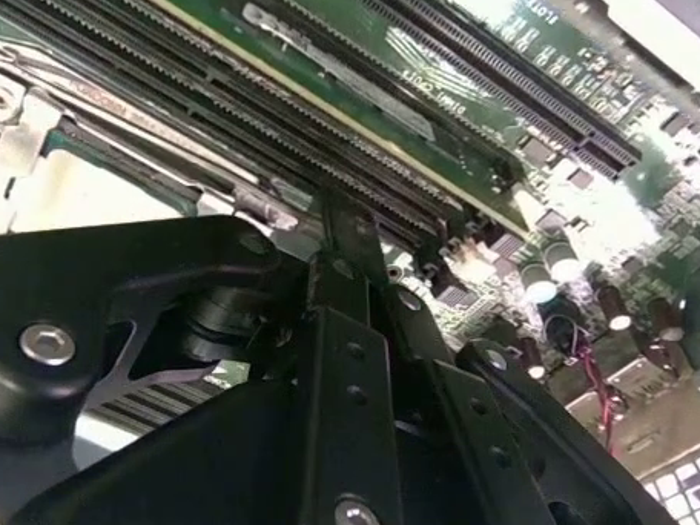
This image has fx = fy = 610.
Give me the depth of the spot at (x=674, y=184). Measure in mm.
164mm
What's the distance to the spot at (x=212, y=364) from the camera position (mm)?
110mm
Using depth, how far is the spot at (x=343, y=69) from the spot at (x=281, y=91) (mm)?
16mm
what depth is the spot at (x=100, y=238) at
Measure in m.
0.090m
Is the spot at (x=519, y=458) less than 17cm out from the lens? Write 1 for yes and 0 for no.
1
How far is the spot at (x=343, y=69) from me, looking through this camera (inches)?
5.6in
